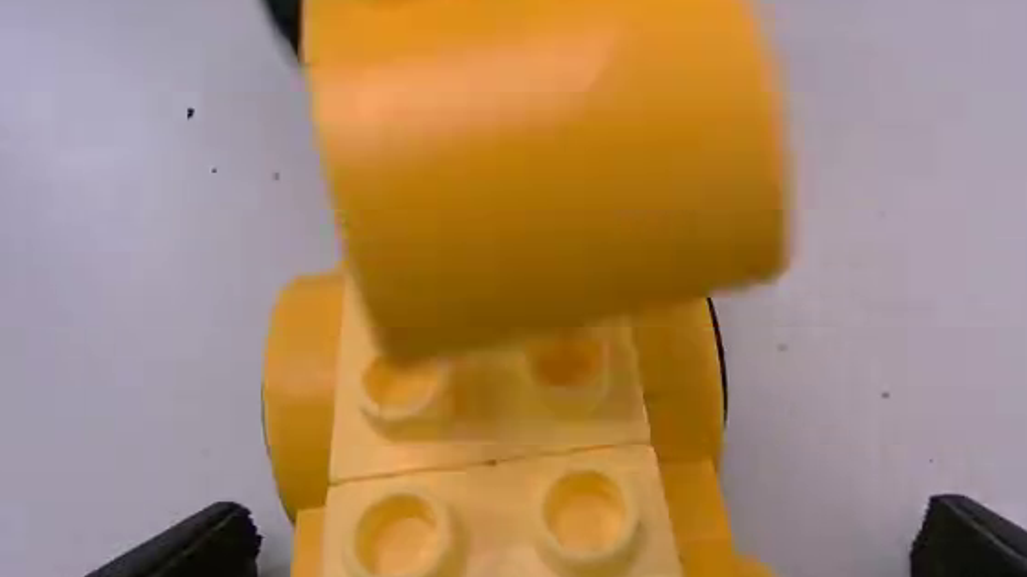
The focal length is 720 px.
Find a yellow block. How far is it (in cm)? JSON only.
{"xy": [541, 70], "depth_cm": 5.2}
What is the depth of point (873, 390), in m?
0.120
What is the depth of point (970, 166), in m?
0.154
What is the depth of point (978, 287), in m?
0.133
